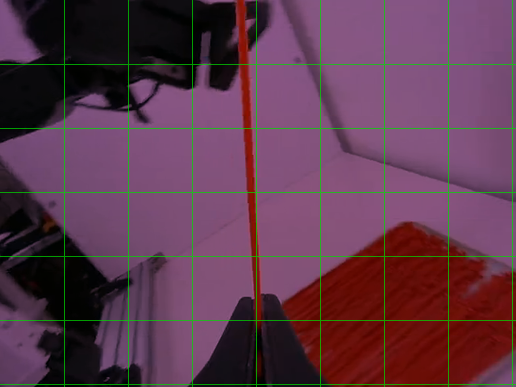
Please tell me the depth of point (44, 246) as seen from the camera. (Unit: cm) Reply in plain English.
Close to 159.3 cm.
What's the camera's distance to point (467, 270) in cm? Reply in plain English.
The camera is 43.5 cm from point (467, 270).
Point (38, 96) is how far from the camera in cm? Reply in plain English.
Roughly 26.2 cm.
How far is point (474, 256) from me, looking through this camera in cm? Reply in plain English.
About 45.2 cm.
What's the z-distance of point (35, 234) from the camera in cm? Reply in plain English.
Its depth is about 159.5 cm.
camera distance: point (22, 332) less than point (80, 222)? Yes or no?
yes
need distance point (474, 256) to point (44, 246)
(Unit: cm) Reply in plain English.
That's roughly 181.5 cm.
